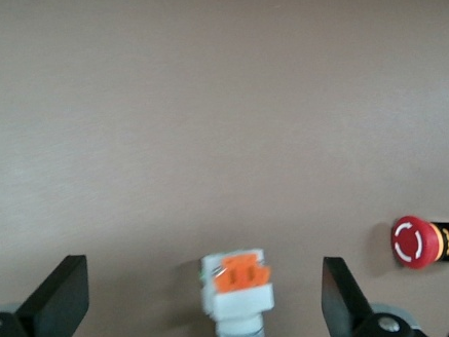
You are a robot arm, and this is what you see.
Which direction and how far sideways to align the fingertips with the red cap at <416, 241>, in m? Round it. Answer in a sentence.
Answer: Measured sideways from the fingers, the position of the red cap at <416, 241> is 0.15 m right.
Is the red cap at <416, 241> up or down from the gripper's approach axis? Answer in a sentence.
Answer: To aim directly at the red cap at <416, 241>, the end effector must shift, in its own frame, down.
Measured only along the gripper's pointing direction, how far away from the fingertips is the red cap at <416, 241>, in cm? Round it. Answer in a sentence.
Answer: Only counting the approach direction, the red cap at <416, 241> is forward of the fingertip plane by 13 cm.
